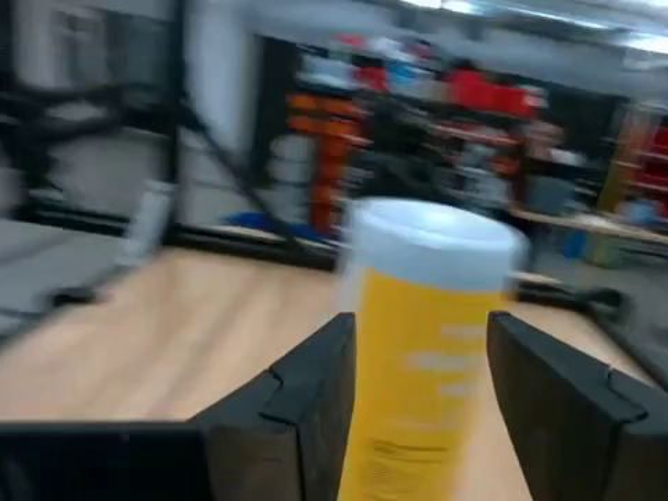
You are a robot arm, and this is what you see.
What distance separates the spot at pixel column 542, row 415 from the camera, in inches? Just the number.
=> 2.9
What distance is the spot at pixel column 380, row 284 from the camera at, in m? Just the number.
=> 0.255
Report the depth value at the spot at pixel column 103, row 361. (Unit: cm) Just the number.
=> 44.1
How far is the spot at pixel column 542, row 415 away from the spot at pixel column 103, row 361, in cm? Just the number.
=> 45.0
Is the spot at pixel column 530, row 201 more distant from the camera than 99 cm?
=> Yes.
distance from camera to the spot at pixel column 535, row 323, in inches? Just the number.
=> 26.0
